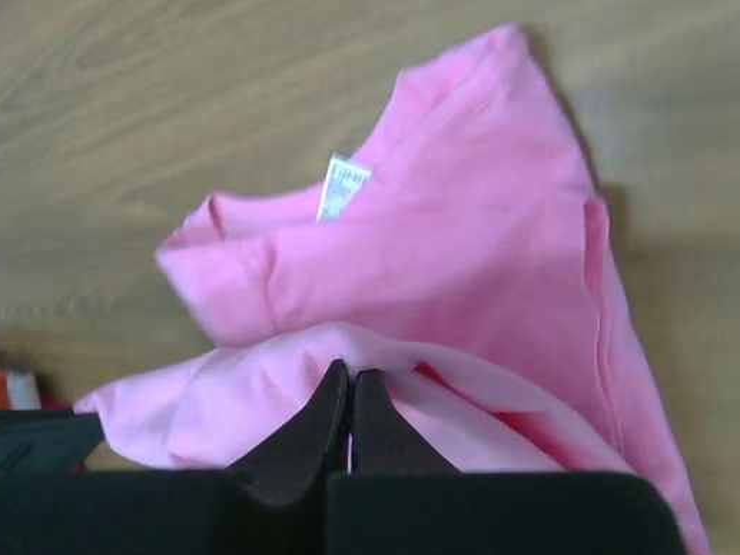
1. If you measured from the camera, how much farther would pixel [341, 106] be than pixel [528, 42]? Answer in a sentence.
Depth-wise, pixel [341, 106] exceeds pixel [528, 42] by 55 mm.
2. Any idea how far pixel [148, 293] is from pixel [341, 106]? Answer in a sentence.
In the real scene, pixel [148, 293] and pixel [341, 106] are separated by 215 mm, point to point.
3. Less than 240 mm between the lens and pixel [32, 308]? Return a boolean.
False
4. Where along the depth axis is pixel [130, 309], counting from the camera? Answer in a sentence.
Pixel [130, 309] appears at a camera distance of 422 mm.
5. I'm wondering how far pixel [528, 42] is from pixel [130, 309]. Answer in a sentence.
A straight line from pixel [130, 309] to pixel [528, 42] would be 334 mm long.
6. Check: pixel [322, 478] nearer than 100 mm to camera? Return a boolean.
True
7. Tell me which of pixel [702, 355] and pixel [148, 293] sits nearer to the lens. Answer in a sentence.
For pixel [702, 355] versus pixel [148, 293], closer to the camera is pixel [702, 355].
